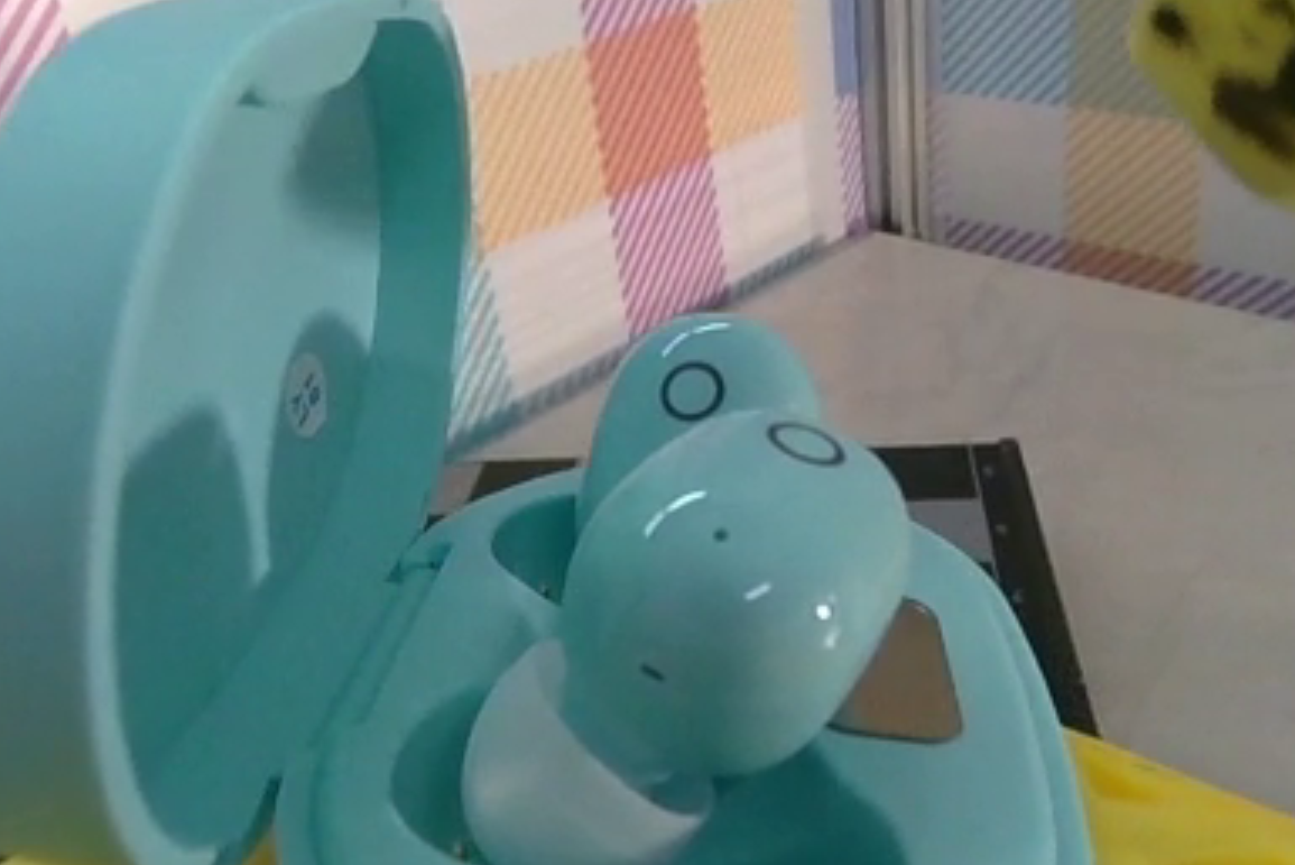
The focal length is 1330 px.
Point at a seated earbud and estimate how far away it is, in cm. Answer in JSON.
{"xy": [741, 573], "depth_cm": 5.8}
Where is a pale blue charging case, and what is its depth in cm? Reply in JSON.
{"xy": [179, 627], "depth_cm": 6.5}
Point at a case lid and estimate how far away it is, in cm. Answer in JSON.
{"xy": [179, 398], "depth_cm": 6.6}
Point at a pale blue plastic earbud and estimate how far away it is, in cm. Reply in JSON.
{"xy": [711, 365], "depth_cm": 8.8}
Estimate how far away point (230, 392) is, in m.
0.071
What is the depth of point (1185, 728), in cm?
43.1
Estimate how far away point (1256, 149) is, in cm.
7.7
